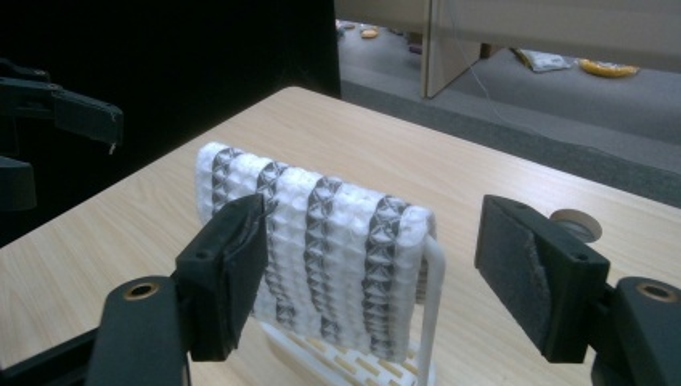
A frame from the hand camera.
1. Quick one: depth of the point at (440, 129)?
Looking through the camera, the point at (440, 129) is about 159.3 centimeters away.
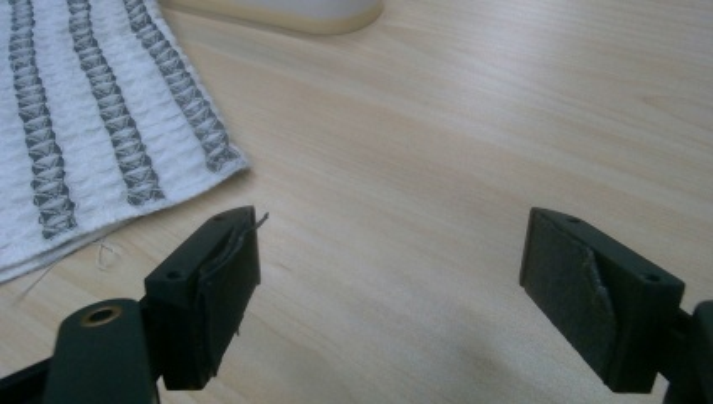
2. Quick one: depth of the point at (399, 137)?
Looking through the camera, the point at (399, 137) is about 17.5 centimeters away.
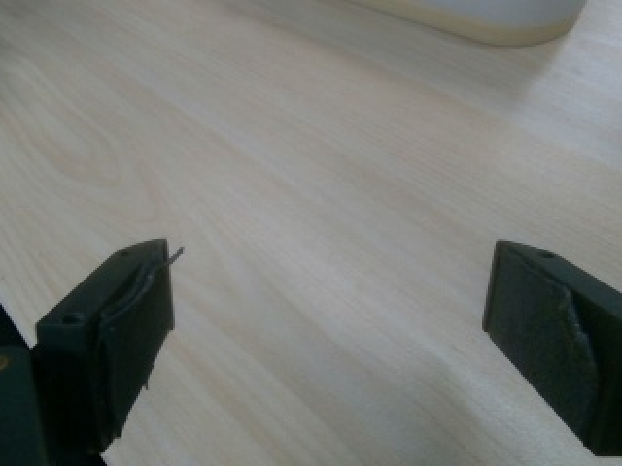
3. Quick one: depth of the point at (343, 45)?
Looking through the camera, the point at (343, 45) is about 20.9 centimeters away.
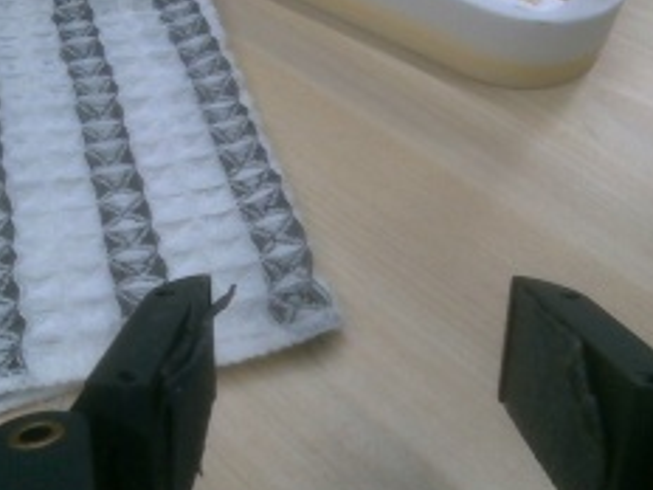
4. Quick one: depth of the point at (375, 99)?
Looking through the camera, the point at (375, 99) is about 20.3 centimeters away.
